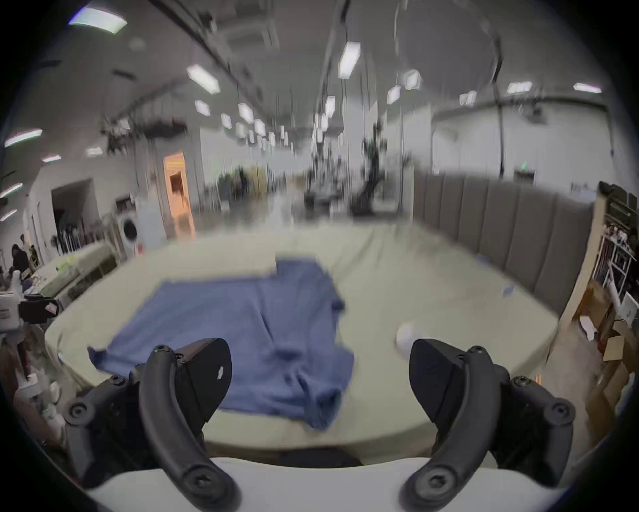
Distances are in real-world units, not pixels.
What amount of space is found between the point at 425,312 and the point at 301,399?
14.69 inches

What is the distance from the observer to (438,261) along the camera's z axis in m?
0.699

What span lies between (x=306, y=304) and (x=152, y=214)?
10.567ft

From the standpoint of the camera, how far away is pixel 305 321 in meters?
0.444

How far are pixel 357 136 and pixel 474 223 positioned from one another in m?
6.089

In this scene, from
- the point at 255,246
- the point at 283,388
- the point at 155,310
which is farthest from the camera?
the point at 255,246

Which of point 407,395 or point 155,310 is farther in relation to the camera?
point 155,310

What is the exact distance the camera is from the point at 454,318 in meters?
0.402

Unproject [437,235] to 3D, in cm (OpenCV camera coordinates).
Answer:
(66.1, -11.3, 94.3)

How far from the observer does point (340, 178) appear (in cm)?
387.8

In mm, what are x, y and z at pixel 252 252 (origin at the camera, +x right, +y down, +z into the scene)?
(-323, -15, 888)

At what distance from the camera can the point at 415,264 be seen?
0.694m

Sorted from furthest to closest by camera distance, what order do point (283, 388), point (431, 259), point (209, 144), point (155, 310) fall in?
1. point (209, 144)
2. point (431, 259)
3. point (155, 310)
4. point (283, 388)

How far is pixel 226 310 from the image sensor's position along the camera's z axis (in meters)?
0.478

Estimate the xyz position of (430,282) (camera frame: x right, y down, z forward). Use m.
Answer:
(0.370, 0.089, 0.565)

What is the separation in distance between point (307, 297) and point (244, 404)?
33.8 cm

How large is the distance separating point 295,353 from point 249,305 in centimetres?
21.9

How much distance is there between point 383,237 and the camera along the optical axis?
102.8 centimetres

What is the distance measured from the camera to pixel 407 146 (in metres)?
2.740

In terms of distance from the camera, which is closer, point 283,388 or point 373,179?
point 283,388

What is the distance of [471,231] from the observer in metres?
0.677

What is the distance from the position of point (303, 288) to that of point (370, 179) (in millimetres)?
2479

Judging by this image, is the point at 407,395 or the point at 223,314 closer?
the point at 407,395
